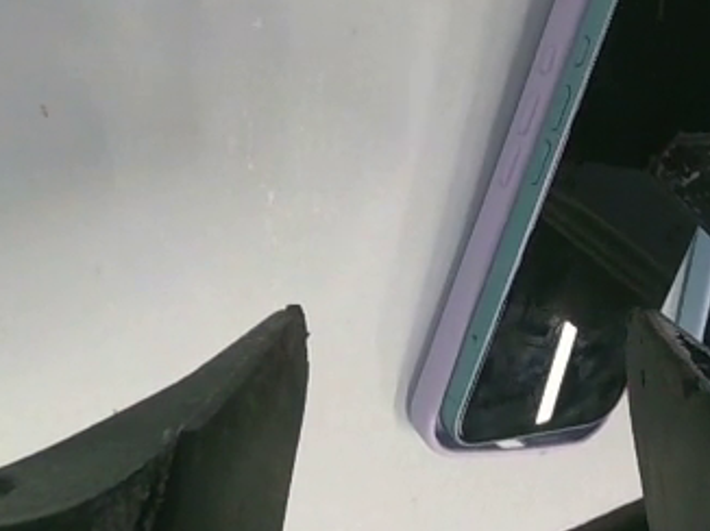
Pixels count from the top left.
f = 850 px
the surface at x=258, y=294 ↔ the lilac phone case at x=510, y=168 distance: 71 millimeters.
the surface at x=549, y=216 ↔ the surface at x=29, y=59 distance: 122 millimeters.
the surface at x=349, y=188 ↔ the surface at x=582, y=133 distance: 58 millimeters.
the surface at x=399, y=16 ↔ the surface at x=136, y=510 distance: 138 millimeters.
